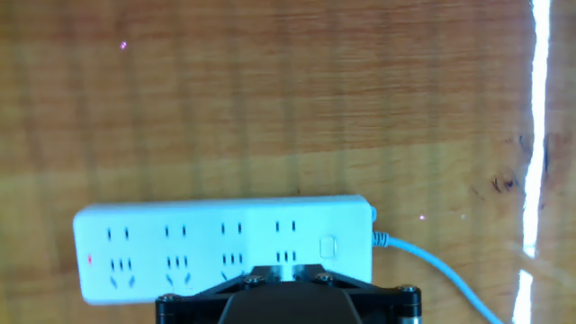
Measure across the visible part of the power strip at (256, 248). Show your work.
Physical span: about 22.3 cm
Edges: (77, 255), (371, 244)
Span in pixels = sqrt((371 - 77)^2 + (255 - 244)^2) = 294 px
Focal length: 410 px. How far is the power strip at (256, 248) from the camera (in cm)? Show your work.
Depth = focal length * physical span / span in pixels = 410 * 22.3 / 294 = 31.1 cm
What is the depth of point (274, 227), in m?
0.31
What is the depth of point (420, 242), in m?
0.35
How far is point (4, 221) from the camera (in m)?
0.32
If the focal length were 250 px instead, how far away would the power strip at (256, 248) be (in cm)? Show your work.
Depth = focal length * physical span / span in pixels = 250 * 22.3 / 294 = 19.0 cm
